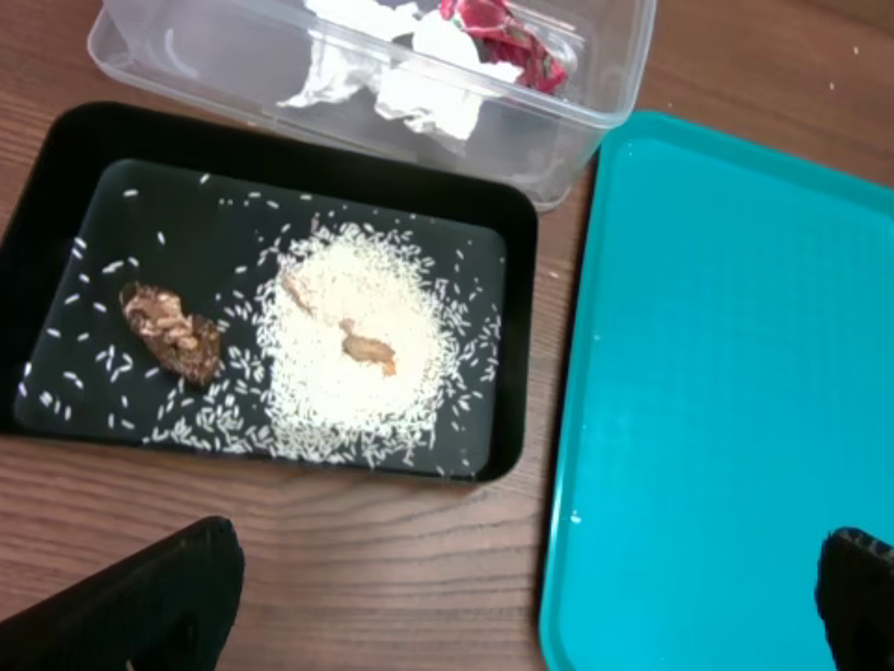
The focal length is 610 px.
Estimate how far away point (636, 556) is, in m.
0.36
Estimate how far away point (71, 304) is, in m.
0.32
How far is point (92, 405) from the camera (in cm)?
31.0
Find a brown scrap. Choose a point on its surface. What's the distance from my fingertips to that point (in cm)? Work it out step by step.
Where the fingertips would meet: at (527, 551), depth ≈ 9.5 cm
Brown scrap: at (181, 336), depth ≈ 31.1 cm
Forward = object depth - fingertip depth = 31.1 - 9.5 = 21.6 cm
Right of the fingertips ≈ -18.1 cm
Down from the fingertips ≈ -3.4 cm
Distance = √(forward² + right² + down²) = √(21.6² + (-18.1)² + (-3.4)²) = 28.4 cm
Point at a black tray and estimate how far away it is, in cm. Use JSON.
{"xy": [123, 150], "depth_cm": 35.0}
